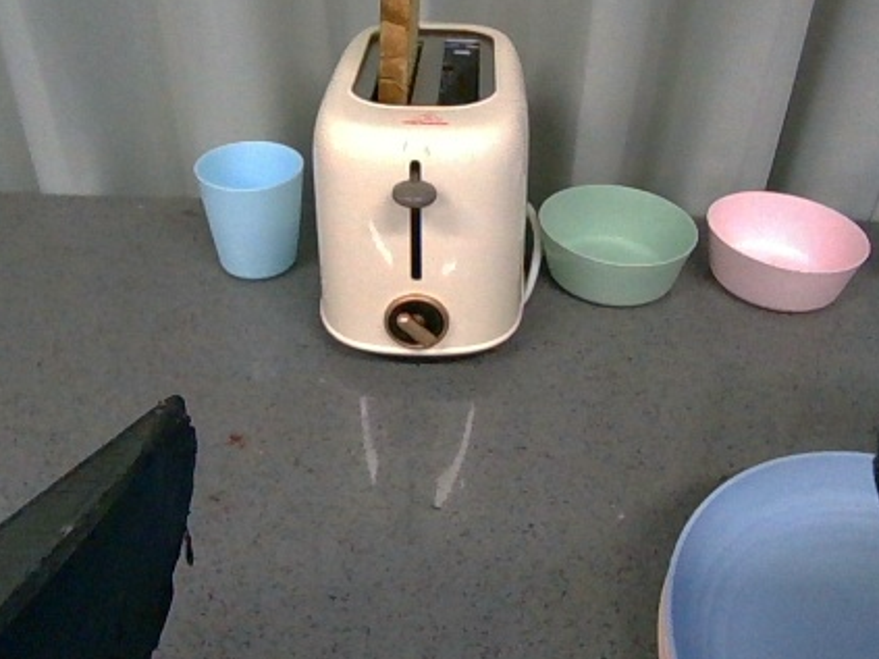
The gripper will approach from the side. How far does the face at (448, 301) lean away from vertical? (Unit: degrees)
4
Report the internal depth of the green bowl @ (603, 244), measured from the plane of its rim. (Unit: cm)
3.6
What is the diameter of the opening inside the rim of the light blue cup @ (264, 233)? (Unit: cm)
7.9
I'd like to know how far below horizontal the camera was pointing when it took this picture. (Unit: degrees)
36
